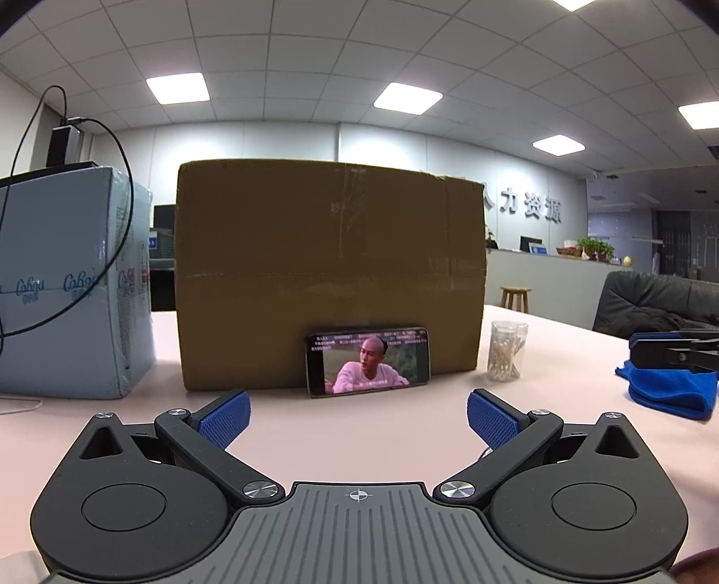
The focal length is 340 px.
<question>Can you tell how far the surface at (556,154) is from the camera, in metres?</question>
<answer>Approximately 4.052 m.</answer>
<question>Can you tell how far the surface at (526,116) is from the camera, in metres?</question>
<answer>Approximately 3.080 m.</answer>
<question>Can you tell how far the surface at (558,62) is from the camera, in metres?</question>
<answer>Approximately 1.863 m.</answer>
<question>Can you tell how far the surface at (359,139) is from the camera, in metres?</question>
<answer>Approximately 3.956 m.</answer>
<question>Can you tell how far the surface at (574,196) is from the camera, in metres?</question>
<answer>Approximately 4.937 m.</answer>
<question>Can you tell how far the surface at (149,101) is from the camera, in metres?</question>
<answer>Approximately 2.562 m.</answer>
